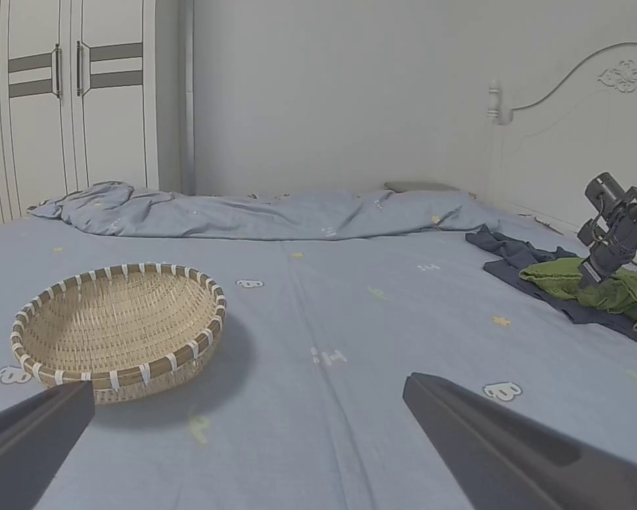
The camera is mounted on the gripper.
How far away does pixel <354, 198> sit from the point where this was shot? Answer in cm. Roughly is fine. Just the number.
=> 113
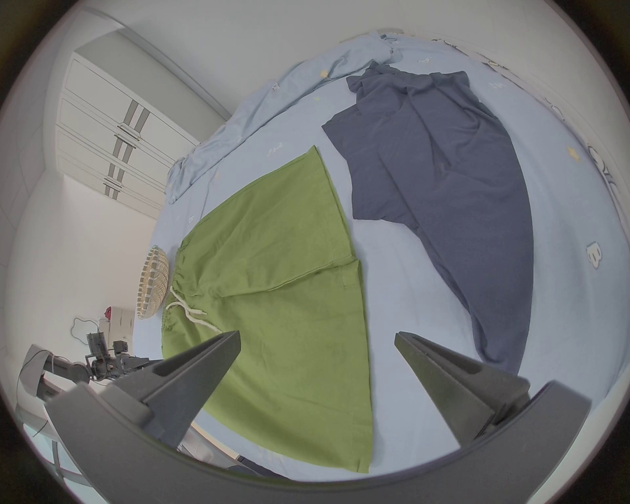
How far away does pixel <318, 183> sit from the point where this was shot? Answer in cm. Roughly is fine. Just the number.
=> 27
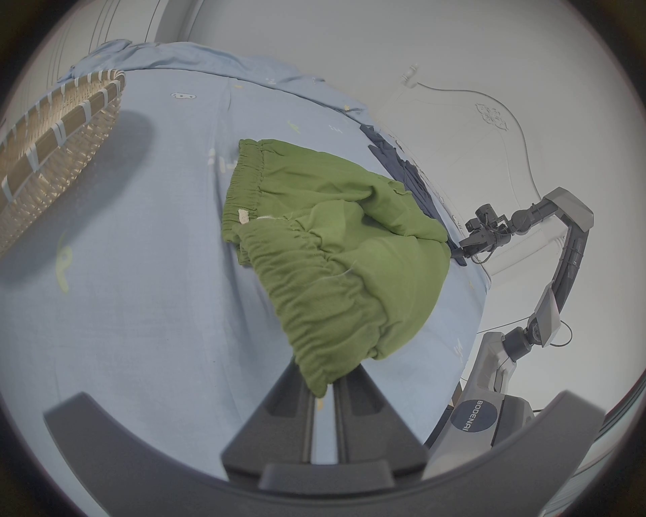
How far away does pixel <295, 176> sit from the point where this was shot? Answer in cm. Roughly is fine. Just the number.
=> 18
